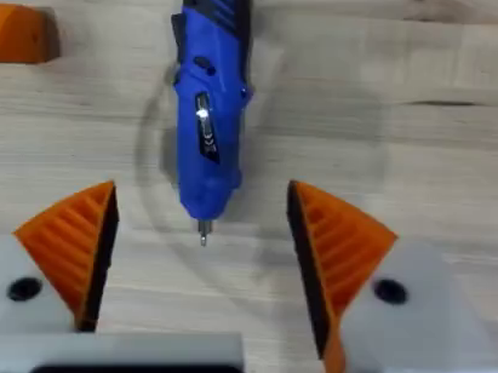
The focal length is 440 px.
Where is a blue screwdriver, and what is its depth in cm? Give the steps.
Position in the image: (209, 81)
Edges: (176, 102), (247, 102)
Span in pixels = 247 - 176 = 71 px
Physical span ≈ 5.1 cm
Distance from the camera = focal length * physical span / span in pixels = 440 * 5.1 / 71 = 31.6 cm
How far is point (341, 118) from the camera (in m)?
0.345
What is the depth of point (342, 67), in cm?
33.6
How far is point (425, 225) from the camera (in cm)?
36.0
